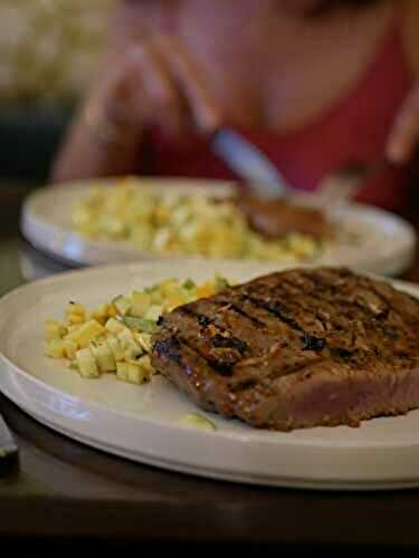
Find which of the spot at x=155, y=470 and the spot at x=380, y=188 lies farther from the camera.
the spot at x=380, y=188
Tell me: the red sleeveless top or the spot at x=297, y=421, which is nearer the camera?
the spot at x=297, y=421
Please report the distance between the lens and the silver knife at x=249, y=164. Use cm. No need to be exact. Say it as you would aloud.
one hundred thirty-four centimetres
